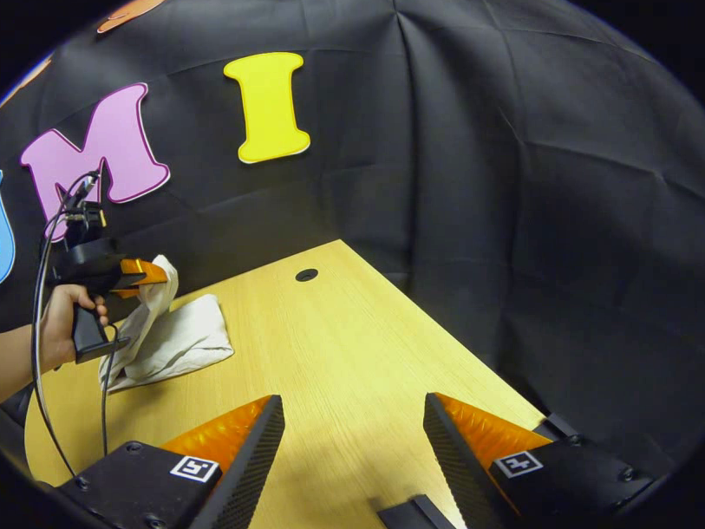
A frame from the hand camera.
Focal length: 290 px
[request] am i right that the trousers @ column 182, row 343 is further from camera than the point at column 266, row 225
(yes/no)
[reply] no
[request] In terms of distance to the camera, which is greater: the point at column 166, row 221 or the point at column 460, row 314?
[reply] the point at column 460, row 314
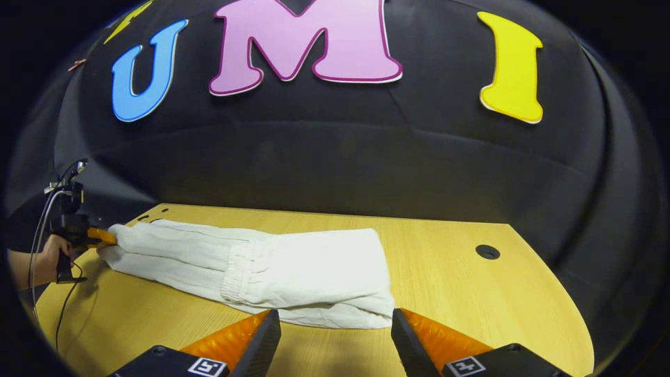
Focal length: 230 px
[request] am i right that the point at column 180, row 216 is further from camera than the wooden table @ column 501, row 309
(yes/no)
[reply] yes
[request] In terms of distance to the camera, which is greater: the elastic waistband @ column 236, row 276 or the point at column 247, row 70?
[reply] the point at column 247, row 70
